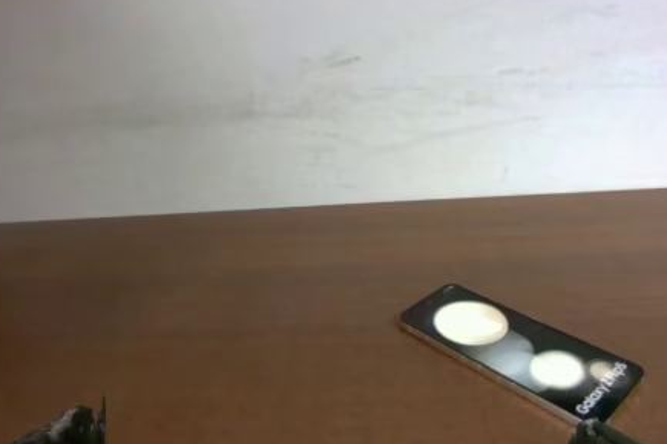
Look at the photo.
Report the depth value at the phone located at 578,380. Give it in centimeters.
The phone located at 578,380 sits about 33.4 centimeters away.
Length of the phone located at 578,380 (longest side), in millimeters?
That's around 171 millimeters.
